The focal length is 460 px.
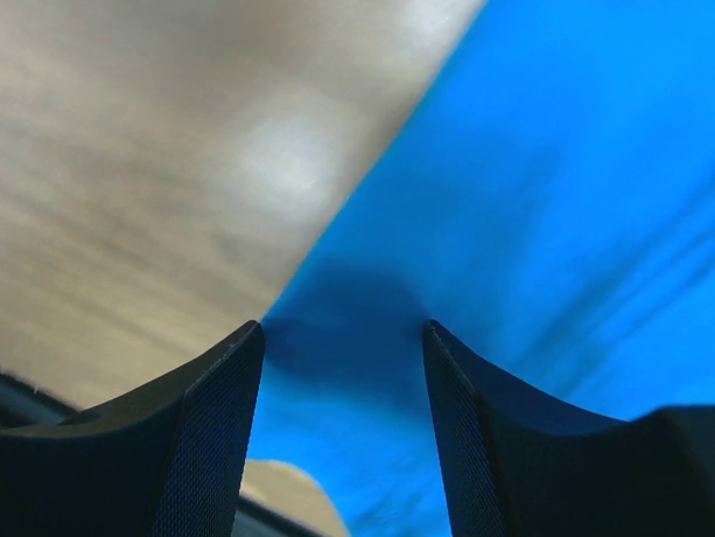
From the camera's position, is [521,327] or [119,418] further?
[521,327]

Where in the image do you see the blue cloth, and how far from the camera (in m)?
(542,165), 0.127 m

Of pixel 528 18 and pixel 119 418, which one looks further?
pixel 528 18

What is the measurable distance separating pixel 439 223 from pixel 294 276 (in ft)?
0.172

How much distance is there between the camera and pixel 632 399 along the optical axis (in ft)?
0.481

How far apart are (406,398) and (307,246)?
65 mm

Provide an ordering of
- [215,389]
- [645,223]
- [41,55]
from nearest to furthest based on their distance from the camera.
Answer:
[215,389] < [645,223] < [41,55]

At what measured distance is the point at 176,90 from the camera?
143 mm

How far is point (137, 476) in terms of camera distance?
0.220ft

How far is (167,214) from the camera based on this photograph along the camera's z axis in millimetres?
159

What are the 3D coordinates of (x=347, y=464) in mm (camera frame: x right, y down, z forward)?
(-4, 76, 178)

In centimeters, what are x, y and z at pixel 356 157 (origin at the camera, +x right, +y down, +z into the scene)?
(0.0, -3.4, 13.9)

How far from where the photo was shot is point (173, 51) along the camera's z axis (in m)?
0.139

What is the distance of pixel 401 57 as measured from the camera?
0.415 ft

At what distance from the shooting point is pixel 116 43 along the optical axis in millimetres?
142

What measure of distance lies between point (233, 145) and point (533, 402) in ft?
0.376

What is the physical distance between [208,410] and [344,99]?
92 mm

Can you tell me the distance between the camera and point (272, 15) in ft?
0.425
